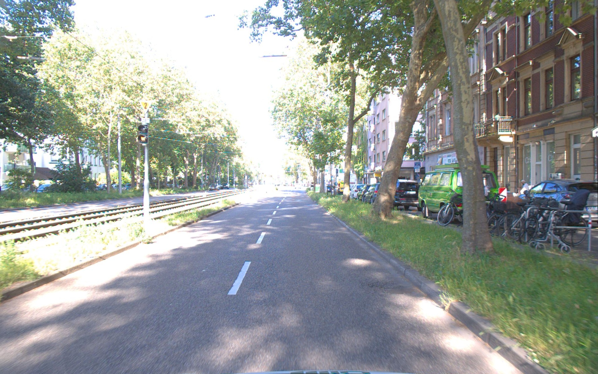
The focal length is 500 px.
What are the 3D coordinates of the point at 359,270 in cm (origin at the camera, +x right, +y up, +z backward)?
(102, -150, -916)

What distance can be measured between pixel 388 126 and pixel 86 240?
2401 inches

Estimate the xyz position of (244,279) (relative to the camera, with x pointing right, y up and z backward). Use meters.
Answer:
(-0.96, -1.46, -8.04)

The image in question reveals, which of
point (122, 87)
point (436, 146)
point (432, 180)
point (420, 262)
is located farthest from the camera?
point (122, 87)

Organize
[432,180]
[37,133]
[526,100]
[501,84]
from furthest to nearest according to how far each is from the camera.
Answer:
[37,133]
[501,84]
[526,100]
[432,180]

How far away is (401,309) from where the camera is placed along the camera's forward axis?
632 centimetres

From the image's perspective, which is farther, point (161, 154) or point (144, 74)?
point (161, 154)

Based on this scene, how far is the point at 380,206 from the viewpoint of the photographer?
1896 cm

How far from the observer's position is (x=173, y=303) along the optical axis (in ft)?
20.8

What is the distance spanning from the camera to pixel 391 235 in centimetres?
1235

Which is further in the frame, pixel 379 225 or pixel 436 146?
pixel 436 146

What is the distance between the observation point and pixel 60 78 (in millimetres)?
49277

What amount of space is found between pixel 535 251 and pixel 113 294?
707 centimetres

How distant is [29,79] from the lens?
38.5 meters

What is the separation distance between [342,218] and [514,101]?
16.2 meters

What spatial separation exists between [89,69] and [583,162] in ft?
157

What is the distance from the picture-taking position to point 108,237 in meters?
11.0

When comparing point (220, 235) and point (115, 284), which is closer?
point (115, 284)

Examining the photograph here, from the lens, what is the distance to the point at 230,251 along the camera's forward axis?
11.3 metres

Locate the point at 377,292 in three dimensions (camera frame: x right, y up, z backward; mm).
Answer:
(1065, -1490, -7267)

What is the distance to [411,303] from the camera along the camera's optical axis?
21.9 feet

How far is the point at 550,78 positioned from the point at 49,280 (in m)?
27.0

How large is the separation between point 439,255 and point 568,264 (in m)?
2.04
